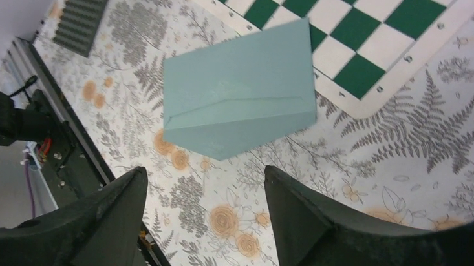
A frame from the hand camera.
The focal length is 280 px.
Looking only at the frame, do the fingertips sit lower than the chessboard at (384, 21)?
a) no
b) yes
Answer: b)
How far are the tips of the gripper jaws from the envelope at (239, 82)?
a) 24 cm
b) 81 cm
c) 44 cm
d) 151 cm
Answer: a)
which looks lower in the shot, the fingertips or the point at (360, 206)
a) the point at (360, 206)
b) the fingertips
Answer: a)
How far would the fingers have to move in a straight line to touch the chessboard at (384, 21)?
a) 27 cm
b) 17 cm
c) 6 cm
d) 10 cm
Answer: a)
